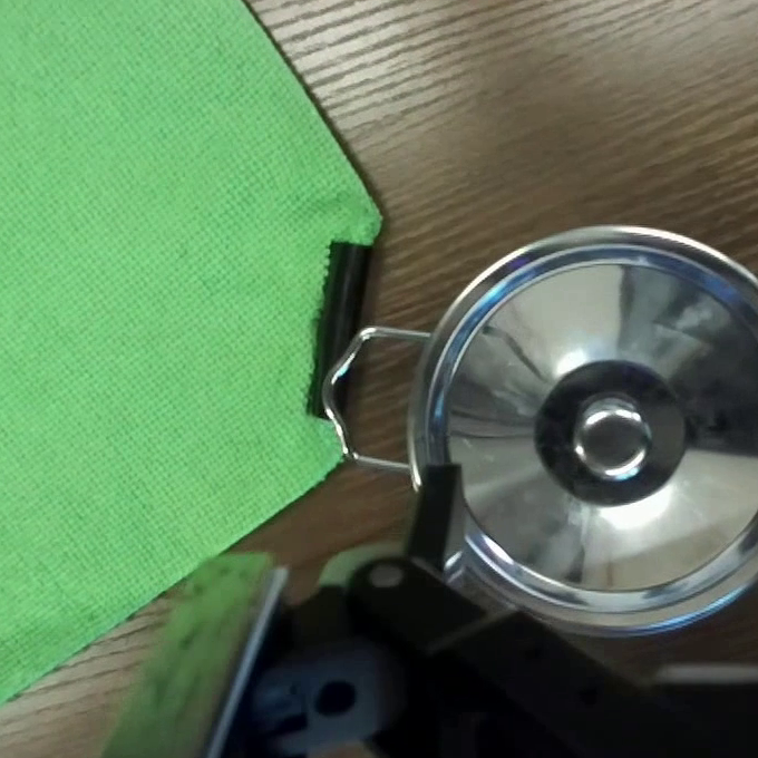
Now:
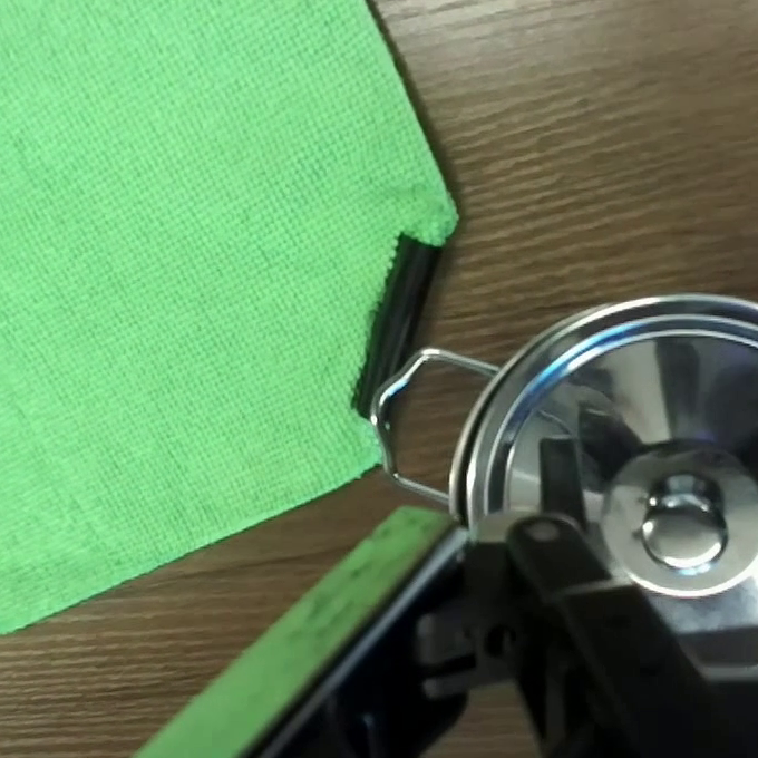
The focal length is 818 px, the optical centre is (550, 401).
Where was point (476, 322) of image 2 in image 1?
[413, 313]
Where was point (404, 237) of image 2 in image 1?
[335, 244]
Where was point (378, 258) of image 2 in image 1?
[313, 268]
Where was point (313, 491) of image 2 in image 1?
[280, 503]
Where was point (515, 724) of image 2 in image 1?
on the gripper
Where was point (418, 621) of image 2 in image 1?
on the gripper
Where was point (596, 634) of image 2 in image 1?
on the gripper
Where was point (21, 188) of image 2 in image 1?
out of view
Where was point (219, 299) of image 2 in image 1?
[166, 334]
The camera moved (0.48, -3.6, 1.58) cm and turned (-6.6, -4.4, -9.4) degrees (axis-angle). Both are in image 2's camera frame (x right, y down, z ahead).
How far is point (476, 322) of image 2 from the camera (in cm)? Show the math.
Match in image 1: (413, 313)
Lens distortion: small
Corrected for the turn = (413, 313) rotated by (6.6, 4.4, 9.4) degrees = (499, 201)
Disparity in y = 201 - 322 = -121 px
Pixels from centre = 201 - 401 = -200 px
Depth = (focal length × move down - pixels from centre × move ahead) / disparity = (818 × (-3.6) - (-200) × 1.58) / (-121) = (-2944.8 - (-316)) / (-121) = -2628.8 / (-121) = 21.7 cm
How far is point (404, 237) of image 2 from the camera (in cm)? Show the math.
Match in image 1: (335, 244)
Lens distortion: small
Corrected for the turn = (335, 244) rotated by (6.6, 4.4, 9.4) degrees = (432, 119)
Disparity in y = 119 - 237 = -118 px
Pixels from centre = 119 - 401 = -282 px
Depth = (focal length × move down - pixels from centre × move ahead) / disparity = (818 × (-3.6) - (-282) × 1.58) / (-118) = (-2944.8 - (-445.56)) / (-118) = -2499.24 / (-118) = 21.2 cm
